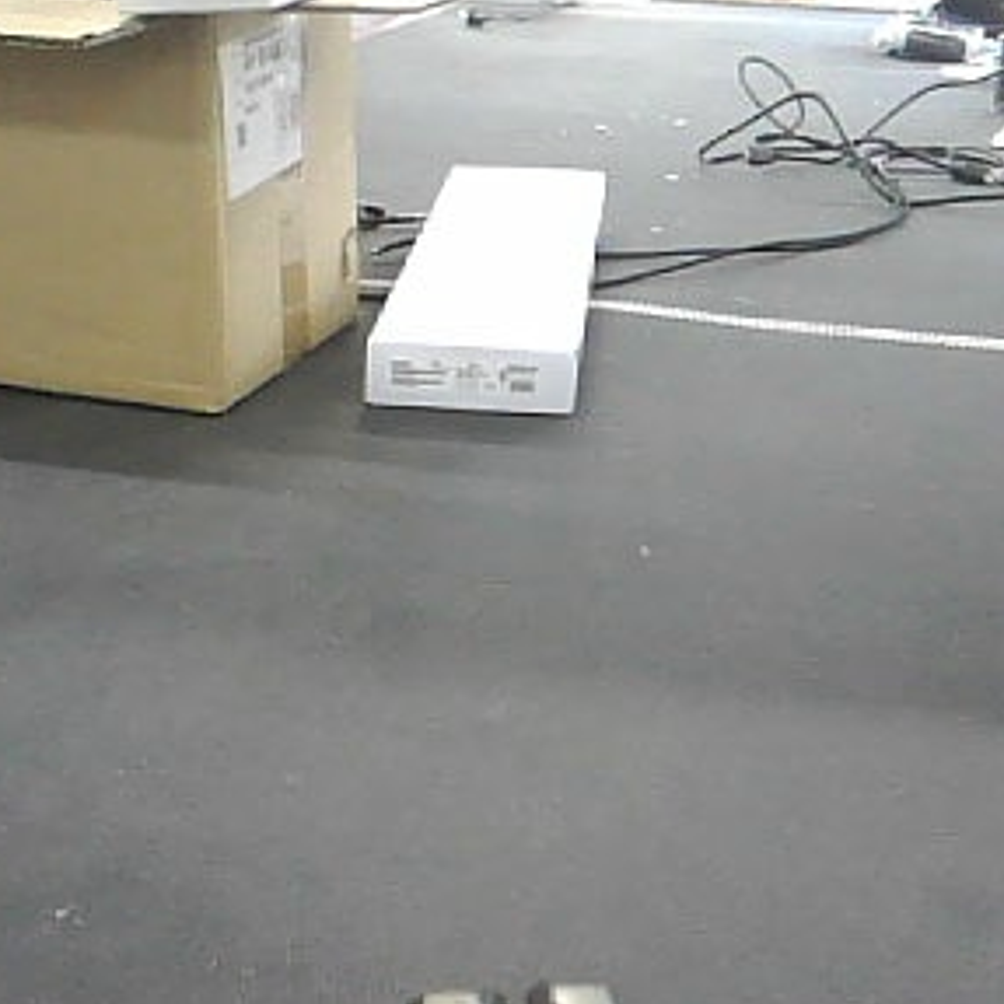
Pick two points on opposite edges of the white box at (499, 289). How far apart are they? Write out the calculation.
True size ≈ 13.4 cm
Endpoints: (403, 276), (587, 302)
Size in pixels = √((587 - 403)² + (302 - 276)²) = 186 px
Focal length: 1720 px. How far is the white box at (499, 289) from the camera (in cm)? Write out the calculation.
Distance = focal length × true size / size in pixels = 1720 × 13.4 / 186 = 123.9 cm
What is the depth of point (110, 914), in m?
0.620
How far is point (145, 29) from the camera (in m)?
0.999
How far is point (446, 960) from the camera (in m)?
0.601
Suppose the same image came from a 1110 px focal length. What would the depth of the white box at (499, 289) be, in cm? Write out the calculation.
Distance = focal length × true size / size in pixels = 1110 × 13.4 / 186 = 80.0 cm
